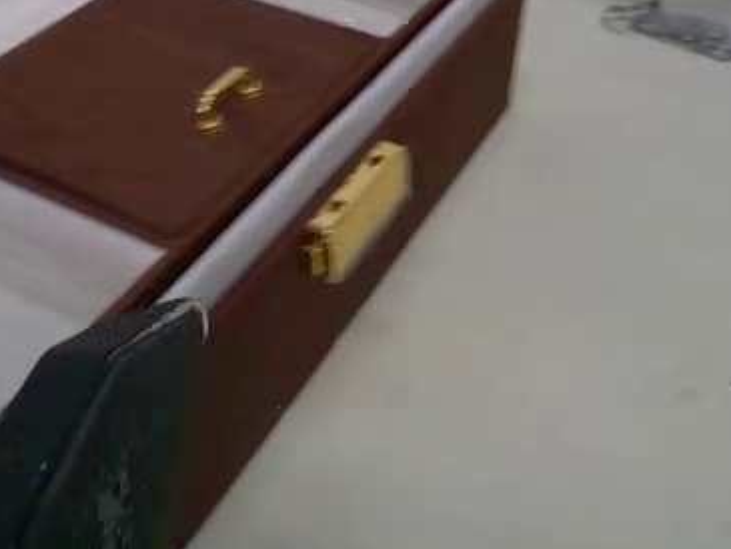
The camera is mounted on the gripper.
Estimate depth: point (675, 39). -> Somewhere near 29.8cm.
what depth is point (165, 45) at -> Close to 19.2cm.
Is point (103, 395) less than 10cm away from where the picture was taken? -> Yes.
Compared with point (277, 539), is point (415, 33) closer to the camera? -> No.
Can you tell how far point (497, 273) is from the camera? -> About 21.9cm from the camera.
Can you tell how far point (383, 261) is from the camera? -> The camera is 21.2cm from point (383, 261).
